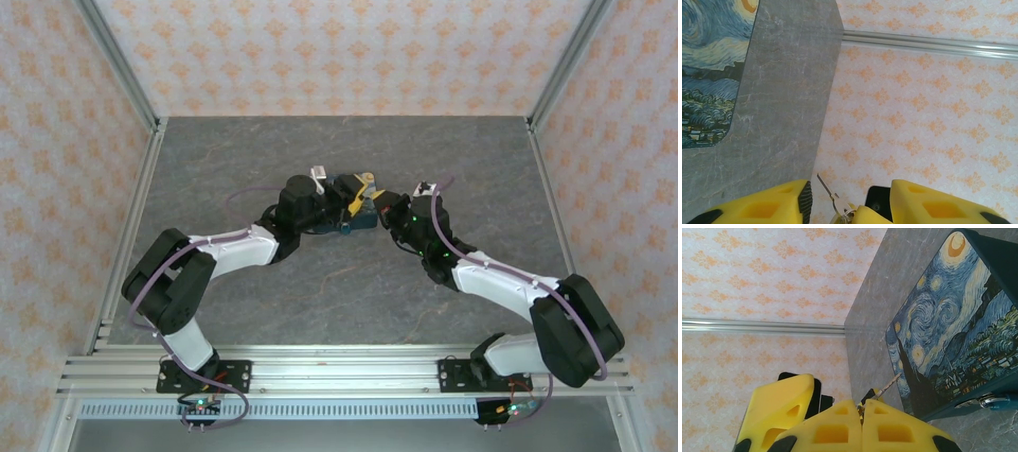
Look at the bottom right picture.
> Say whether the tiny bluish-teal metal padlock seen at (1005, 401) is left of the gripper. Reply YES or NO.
NO.
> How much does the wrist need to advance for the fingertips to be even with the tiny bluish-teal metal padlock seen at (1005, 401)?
7.5 cm.
